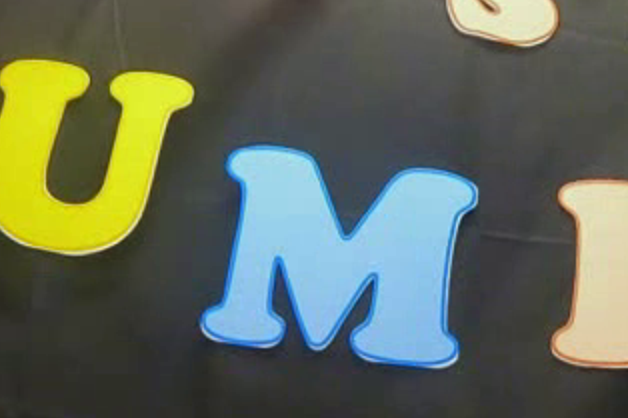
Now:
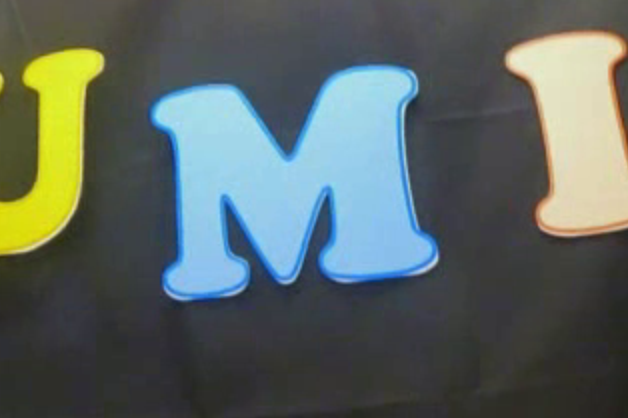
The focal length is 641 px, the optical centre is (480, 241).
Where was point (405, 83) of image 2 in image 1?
[466, 194]
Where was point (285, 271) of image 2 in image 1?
[317, 338]
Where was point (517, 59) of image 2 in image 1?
[569, 195]
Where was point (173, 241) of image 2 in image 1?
[219, 284]
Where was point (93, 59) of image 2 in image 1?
[183, 89]
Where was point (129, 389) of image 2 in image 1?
[141, 407]
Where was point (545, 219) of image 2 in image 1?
[559, 345]
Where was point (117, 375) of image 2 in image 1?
[133, 392]
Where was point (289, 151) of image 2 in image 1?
[347, 230]
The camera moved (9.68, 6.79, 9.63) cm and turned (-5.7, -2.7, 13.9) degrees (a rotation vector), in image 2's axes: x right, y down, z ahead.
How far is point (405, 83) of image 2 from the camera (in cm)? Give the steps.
In image 1: (466, 194)
Lens distortion: too large to triangulate
Depth: about 83.6 cm
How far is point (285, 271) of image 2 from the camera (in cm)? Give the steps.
In image 1: (317, 338)
Lens distortion: too large to triangulate
Depth: about 79.6 cm
